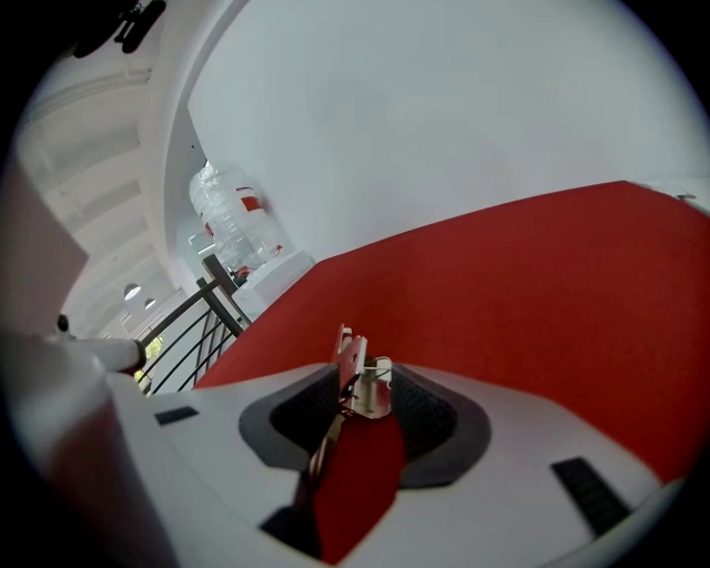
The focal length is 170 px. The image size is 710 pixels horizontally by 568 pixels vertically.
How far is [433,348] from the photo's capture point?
14.5 cm

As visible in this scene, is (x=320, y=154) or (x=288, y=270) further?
(x=288, y=270)

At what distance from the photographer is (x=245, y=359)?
28.8 centimetres

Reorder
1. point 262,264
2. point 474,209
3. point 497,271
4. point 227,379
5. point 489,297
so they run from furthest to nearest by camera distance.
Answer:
point 262,264 → point 474,209 → point 227,379 → point 497,271 → point 489,297

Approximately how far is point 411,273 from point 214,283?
7.137ft

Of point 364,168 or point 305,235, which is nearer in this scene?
point 364,168

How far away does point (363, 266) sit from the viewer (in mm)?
415

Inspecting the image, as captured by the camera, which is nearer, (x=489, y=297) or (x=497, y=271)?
(x=489, y=297)

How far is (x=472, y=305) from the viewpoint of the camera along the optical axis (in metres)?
0.161

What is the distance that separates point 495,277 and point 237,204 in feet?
2.449

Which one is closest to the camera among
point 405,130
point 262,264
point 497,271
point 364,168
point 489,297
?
point 489,297

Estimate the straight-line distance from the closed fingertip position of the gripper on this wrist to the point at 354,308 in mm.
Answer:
166

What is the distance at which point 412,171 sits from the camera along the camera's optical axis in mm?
396

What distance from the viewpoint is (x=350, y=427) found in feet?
0.390

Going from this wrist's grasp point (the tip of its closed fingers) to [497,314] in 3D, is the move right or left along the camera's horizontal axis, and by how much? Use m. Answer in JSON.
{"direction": "right", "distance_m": 0.144}

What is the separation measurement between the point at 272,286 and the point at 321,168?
1.431ft

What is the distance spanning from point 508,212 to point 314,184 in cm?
57.6

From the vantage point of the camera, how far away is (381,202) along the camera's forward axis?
0.480m

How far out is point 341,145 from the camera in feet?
1.376

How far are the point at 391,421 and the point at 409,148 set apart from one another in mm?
541

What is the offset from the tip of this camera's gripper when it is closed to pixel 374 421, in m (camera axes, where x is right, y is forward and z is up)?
(0.020, 0.008, -0.061)

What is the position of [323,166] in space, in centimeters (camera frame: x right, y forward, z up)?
(-11.3, 47.8, 37.6)

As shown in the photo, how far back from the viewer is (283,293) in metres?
0.575

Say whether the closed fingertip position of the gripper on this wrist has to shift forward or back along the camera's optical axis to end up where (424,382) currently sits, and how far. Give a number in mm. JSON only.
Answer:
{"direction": "back", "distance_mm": 29}

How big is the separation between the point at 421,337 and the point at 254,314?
0.678 m

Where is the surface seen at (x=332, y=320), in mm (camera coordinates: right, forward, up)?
(-43, 274, -63)

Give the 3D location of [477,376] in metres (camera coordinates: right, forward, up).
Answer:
(0.092, 0.103, -0.073)
